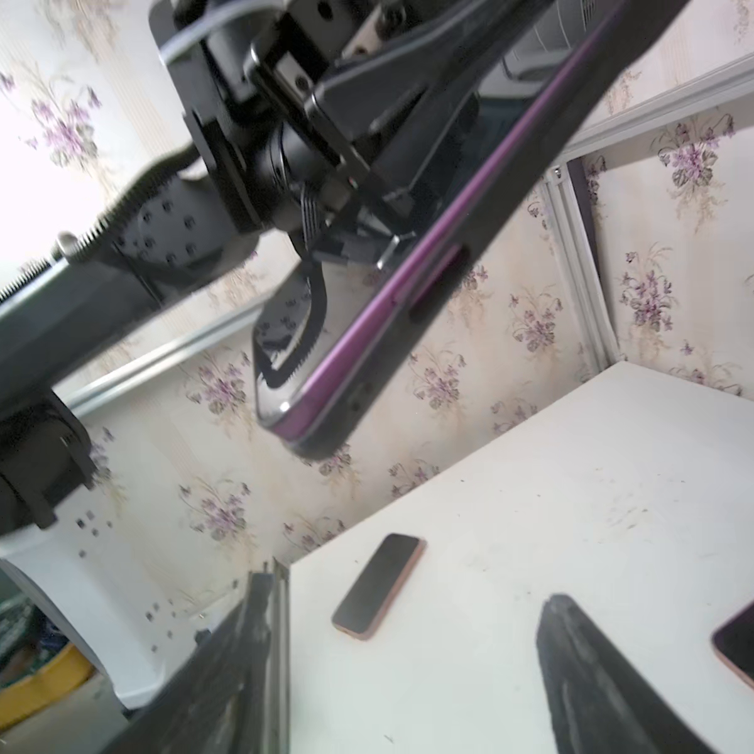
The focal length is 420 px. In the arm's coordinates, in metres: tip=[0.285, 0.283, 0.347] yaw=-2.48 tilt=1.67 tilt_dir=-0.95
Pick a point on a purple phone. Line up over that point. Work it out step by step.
Purple phone: pixel (377, 312)
Spot straight below the gripper: below the image
Error right in the image ≈ 0.021 m
Error up in the image ≈ 0.015 m
Image right, in the arm's axes = (cos(yaw), sin(yaw)) = (cos(-2.48), sin(-2.48)) = (-0.789, -0.614)
Image up, in the arm's axes = (-sin(yaw), cos(yaw)) = (0.614, -0.789)
Move = error right × image right + error up × image up = 0.021 × (-0.789, -0.614) + 0.015 × (0.614, -0.789) = (-0.007, -0.025) m
Target = tip + move = (0.285, 0.283) + (-0.007, -0.025) = (0.278, 0.258) m
Distance to move = √((-0.007)² + (-0.025)²) = 0.026 m
Lined up before moving (within 0.02 m)? 0.026 ≥ 0.02, so no
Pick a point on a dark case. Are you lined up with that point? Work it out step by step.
Dark case: pixel (447, 274)
Spot straight below the gripper: below the image
Error right in the image ≈ 0.037 m
Error up in the image ≈ 0.018 m
Image right, in the arm's axes = (cos(yaw), sin(yaw)) = (cos(-2.48), sin(-2.48)) = (-0.789, -0.614)
Image up, in the arm's axes = (-sin(yaw), cos(yaw)) = (0.614, -0.789)
Move = error right × image right + error up × image up = 0.037 × (-0.789, -0.614) + 0.018 × (0.614, -0.789) = (-0.018, -0.037) m
Target = tip + move = (0.285, 0.283) + (-0.018, -0.037) = (0.267, 0.246) m
Distance to move = √((-0.018)² + (-0.037)²) = 0.041 m
Lined up (within 0.02 m)? 0.041 ≥ 0.02, so no
